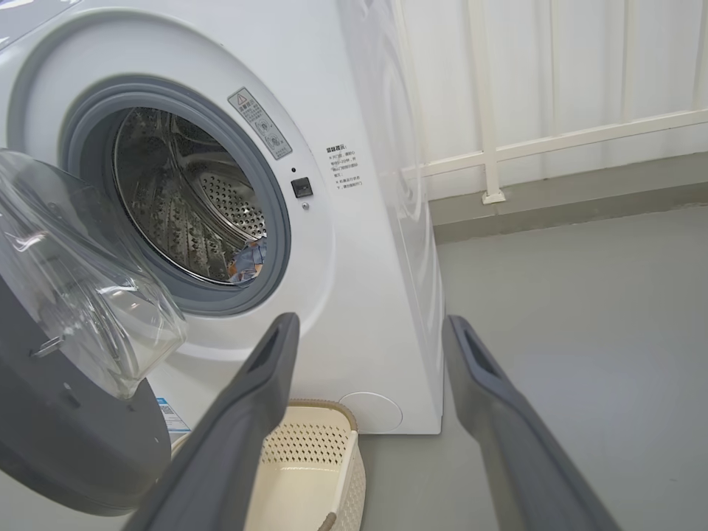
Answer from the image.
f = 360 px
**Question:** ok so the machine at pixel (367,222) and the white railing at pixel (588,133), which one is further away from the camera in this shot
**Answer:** The white railing

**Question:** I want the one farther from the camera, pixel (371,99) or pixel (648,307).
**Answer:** Pixel (648,307)

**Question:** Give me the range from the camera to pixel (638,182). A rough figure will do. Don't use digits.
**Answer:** One hundred one centimetres

